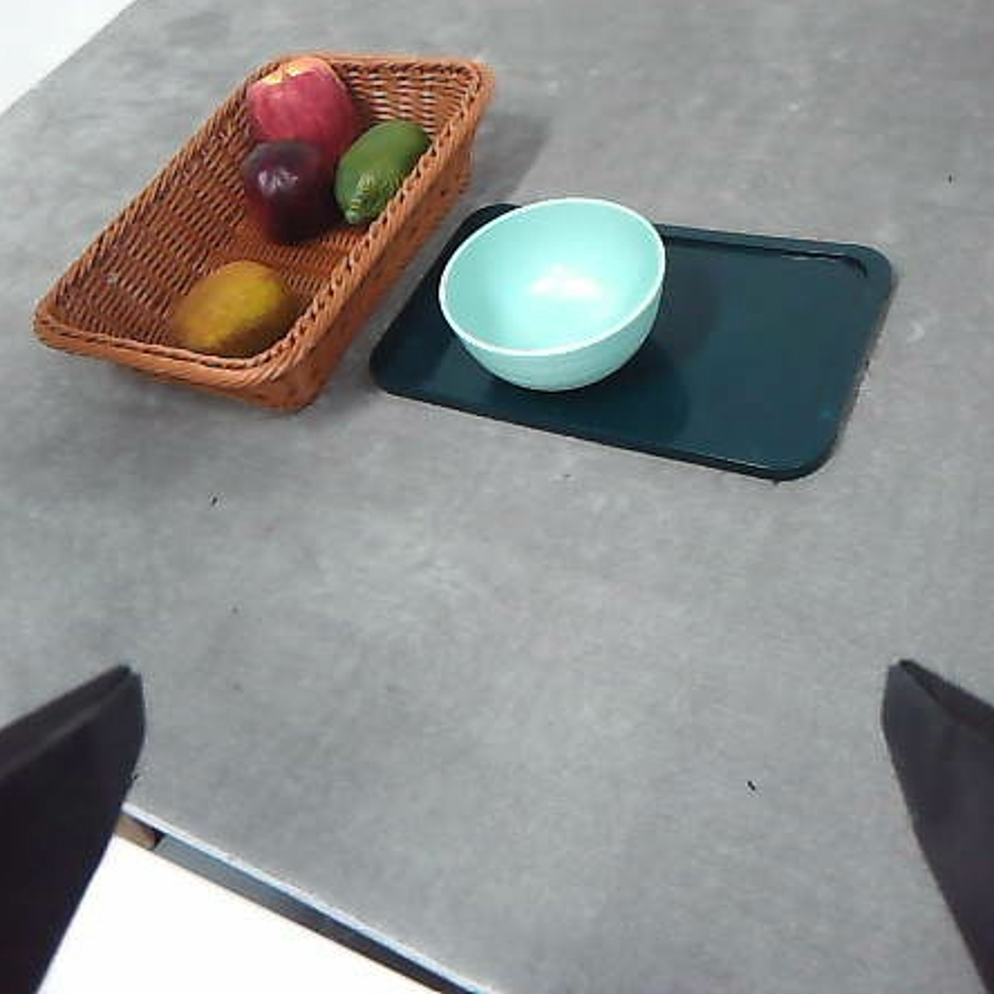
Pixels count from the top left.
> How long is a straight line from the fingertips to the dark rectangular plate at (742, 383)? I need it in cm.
That's about 42.4 cm.
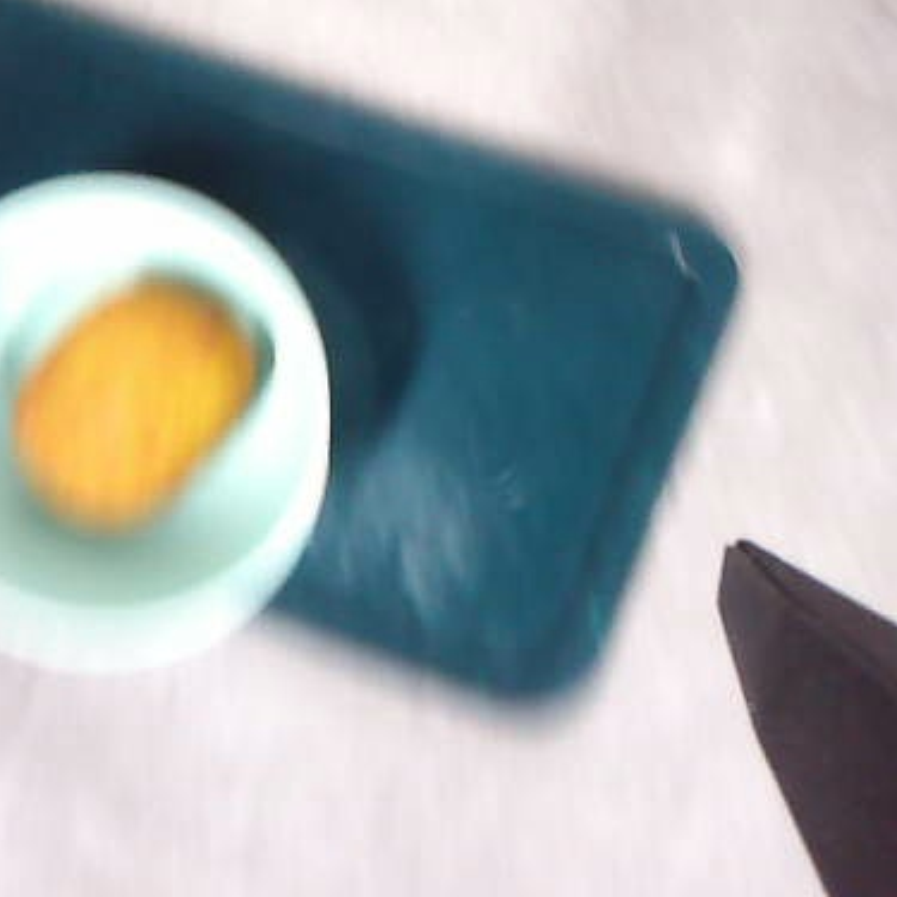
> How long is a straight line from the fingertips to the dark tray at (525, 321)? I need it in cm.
That's about 20.5 cm.
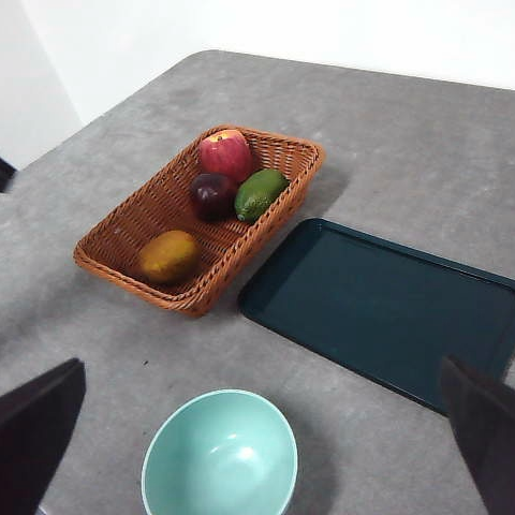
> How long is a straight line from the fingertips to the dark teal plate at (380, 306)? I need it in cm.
That's about 39.3 cm.
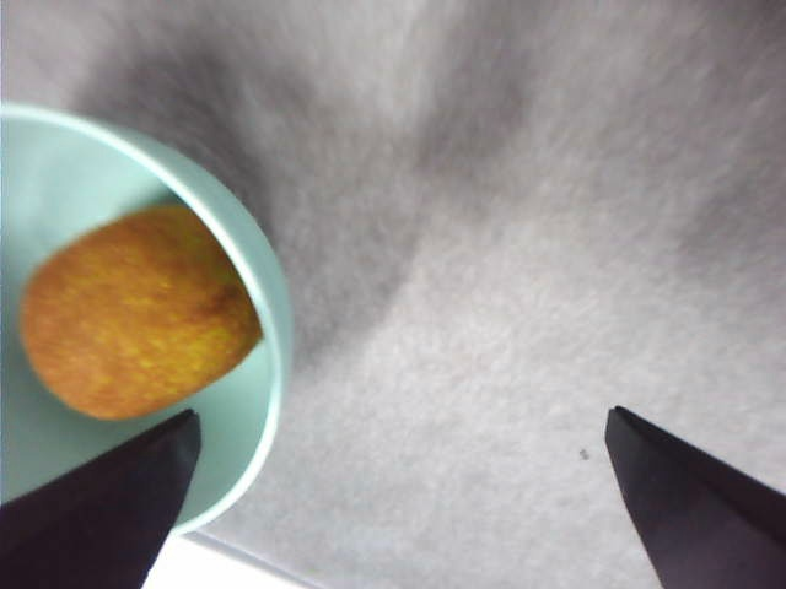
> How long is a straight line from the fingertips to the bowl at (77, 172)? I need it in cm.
That's about 12.6 cm.
